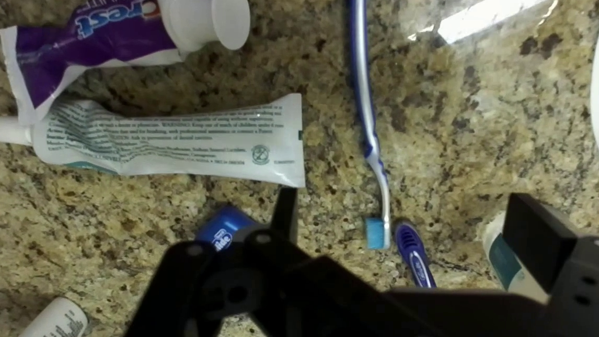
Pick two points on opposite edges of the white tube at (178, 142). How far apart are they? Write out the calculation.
True size ≈ 14.0 cm
Edge pixels: (33, 146), (301, 140)
Size in pixels = √((301 - 33)² + (146 - 140)²) = 268 px
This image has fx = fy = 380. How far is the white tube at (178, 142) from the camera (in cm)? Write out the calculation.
Depth = focal length · true size / size in pixels = 380 · 14.0 / 268 = 19.9 cm
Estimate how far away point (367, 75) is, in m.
0.21
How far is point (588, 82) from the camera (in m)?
0.22
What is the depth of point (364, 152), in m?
0.24
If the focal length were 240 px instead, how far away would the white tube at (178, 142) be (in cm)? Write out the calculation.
Depth = focal length · true size / size in pixels = 240 · 14.0 / 268 = 12.5 cm
